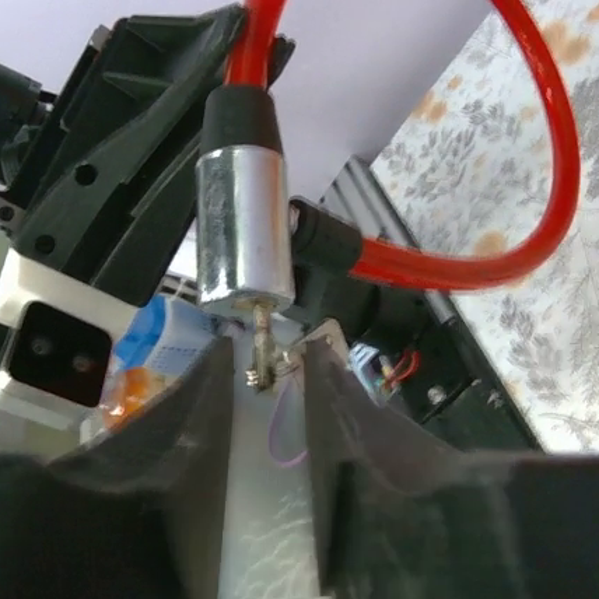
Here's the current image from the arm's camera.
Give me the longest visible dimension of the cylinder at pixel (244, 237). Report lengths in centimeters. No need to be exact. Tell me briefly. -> The object referred to as the cylinder at pixel (244, 237) is roughly 4 centimetres long.
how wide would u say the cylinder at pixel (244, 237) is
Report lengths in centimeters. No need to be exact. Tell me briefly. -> For the cylinder at pixel (244, 237), the width is 2 centimetres.
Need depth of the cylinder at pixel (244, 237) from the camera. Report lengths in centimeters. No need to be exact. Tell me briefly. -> From the viewpoint of this photo, the cylinder at pixel (244, 237) is 14 centimetres away.
